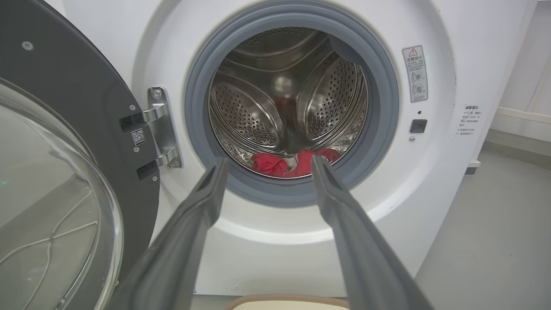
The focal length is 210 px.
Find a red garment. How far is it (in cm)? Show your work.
Location: (268, 165)
Opposite edges: (251, 160), (287, 169)
Apparent size = sqrt((287 - 251)^2 + (169 - 160)^2) = 37 px
Physical size: about 10.6 cm
Depth = focal length * physical size / apparent size = 210 * 10.6 / 37 = 60.2 cm
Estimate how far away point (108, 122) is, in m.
0.254
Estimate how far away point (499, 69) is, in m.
0.282
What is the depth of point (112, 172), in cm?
26.8
